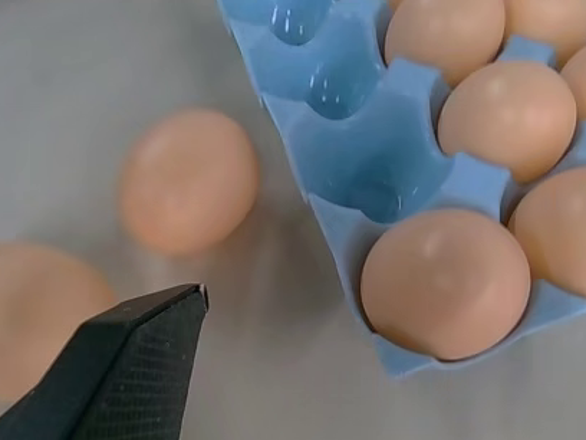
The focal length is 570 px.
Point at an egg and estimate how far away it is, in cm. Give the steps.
Position in the image: (509, 115)
Edge pixels: (453, 93), (571, 138)
Size in the image = sqrt((571 - 453)^2 + (138 - 93)^2) = 126 px
Actual size ≈ 4.0 cm
Depth = focal length * actual size / size in the image = 570 * 4.0 / 126 = 18.1 cm
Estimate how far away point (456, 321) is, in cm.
13.5
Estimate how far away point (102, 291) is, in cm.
15.6
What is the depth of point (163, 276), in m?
0.177
